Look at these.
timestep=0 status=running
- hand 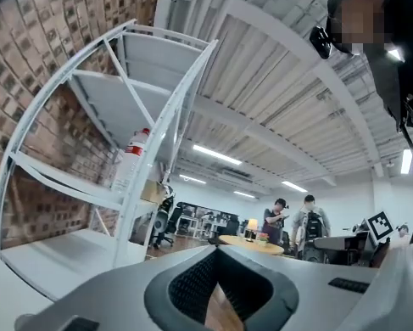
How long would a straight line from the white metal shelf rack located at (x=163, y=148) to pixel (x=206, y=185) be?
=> 433 centimetres
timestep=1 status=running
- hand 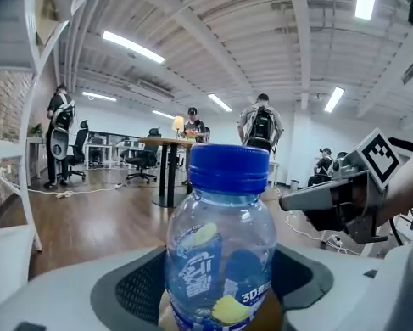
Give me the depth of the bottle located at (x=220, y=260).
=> Around 7 centimetres.
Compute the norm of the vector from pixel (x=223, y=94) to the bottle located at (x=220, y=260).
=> That's roughly 490 centimetres.
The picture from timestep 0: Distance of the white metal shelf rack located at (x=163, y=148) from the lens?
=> That's 91 centimetres.
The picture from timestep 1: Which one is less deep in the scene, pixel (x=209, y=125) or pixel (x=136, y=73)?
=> Going with pixel (x=136, y=73).
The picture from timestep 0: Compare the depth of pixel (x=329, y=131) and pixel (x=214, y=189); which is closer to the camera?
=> Pretty sure it's pixel (x=329, y=131).
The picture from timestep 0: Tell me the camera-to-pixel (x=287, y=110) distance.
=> I'd estimate 195 centimetres.
